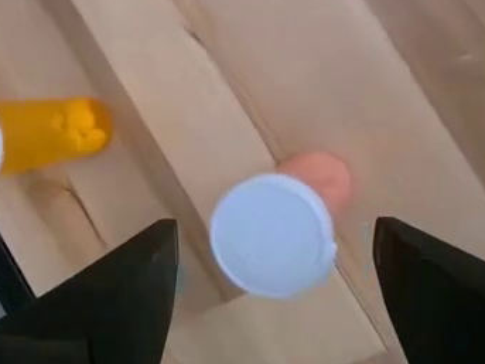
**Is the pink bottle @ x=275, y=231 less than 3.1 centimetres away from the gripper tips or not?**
yep

